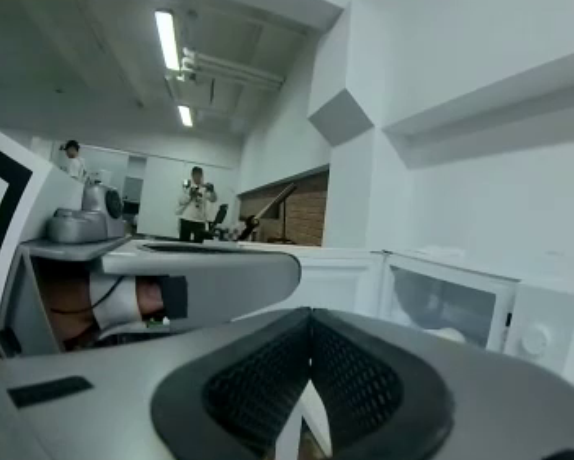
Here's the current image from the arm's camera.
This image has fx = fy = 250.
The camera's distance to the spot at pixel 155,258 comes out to 9.9 cm.
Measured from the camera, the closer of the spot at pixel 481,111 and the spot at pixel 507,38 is the spot at pixel 507,38.
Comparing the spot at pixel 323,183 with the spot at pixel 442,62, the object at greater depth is the spot at pixel 323,183.
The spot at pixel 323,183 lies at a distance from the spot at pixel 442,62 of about 133.9 cm.
